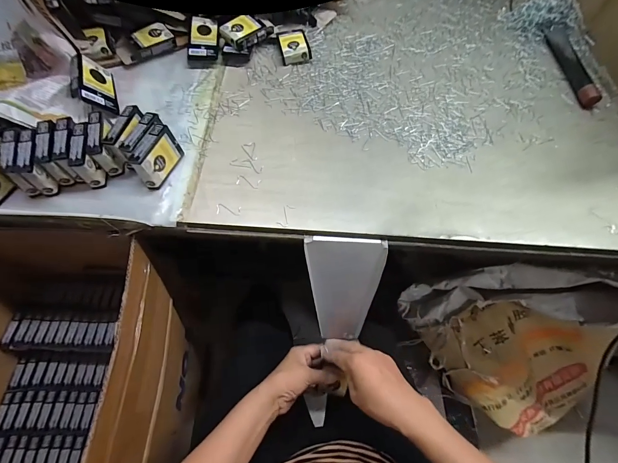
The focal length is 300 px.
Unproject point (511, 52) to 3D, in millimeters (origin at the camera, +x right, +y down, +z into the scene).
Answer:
(411, -364, 608)

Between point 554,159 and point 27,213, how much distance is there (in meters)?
0.814

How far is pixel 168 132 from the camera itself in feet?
1.402

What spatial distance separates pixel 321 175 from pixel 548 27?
0.595 metres

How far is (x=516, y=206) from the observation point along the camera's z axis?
0.446 meters

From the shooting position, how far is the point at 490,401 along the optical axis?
770 millimetres

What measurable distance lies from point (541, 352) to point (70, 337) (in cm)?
115.6

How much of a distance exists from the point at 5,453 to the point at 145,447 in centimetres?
34.5

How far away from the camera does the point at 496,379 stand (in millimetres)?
748

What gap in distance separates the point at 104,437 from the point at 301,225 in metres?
0.341

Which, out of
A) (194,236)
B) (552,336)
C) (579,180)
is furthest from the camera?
(552,336)

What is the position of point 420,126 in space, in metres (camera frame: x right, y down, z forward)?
(0.190, -0.177, 0.507)

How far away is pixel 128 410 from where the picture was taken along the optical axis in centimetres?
38.6

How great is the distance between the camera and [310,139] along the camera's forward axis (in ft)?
1.622

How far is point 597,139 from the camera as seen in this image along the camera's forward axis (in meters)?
0.514

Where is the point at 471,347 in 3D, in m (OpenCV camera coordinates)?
(0.411, 0.292, 0.755)

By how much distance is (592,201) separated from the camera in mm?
453

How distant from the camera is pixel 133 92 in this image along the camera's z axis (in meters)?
0.528

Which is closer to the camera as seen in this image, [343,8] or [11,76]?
[11,76]

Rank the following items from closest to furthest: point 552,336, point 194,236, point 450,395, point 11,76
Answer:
point 194,236 → point 11,76 → point 552,336 → point 450,395

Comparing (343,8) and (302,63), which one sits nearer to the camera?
(302,63)

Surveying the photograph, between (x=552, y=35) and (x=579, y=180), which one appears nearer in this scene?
(x=579, y=180)

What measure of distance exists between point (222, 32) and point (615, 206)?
2.337 ft
